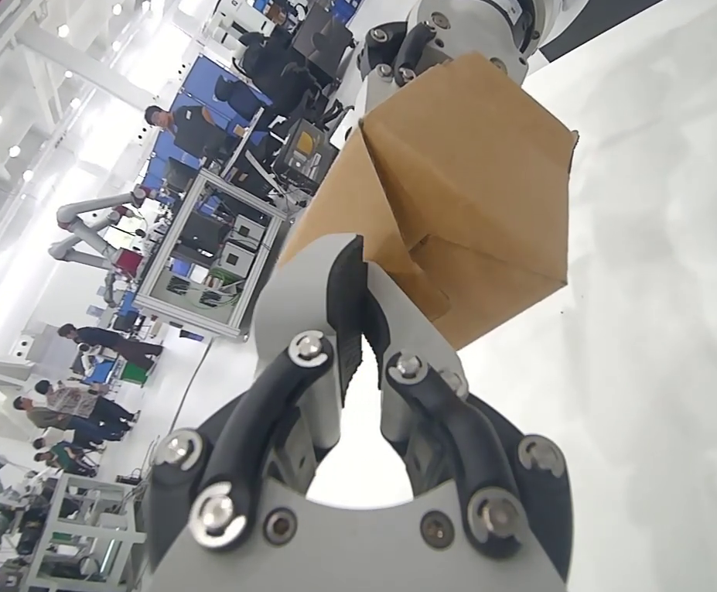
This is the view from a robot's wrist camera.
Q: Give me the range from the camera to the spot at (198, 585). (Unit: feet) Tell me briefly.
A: Depth: 0.2 feet.
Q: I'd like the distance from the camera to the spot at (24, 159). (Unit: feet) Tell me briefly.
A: 17.7 feet or so.
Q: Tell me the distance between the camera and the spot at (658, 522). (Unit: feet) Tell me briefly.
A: It's 0.7 feet away.
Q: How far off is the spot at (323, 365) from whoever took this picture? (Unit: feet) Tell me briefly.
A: I'd say 0.3 feet.
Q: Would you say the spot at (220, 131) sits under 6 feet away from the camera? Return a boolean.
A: False
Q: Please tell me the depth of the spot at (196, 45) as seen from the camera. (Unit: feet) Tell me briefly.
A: 18.3 feet from the camera.
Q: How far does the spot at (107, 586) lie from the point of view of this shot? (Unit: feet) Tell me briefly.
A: 9.4 feet or so.
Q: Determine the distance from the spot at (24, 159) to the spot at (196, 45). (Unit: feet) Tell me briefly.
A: 10.8 feet or so.
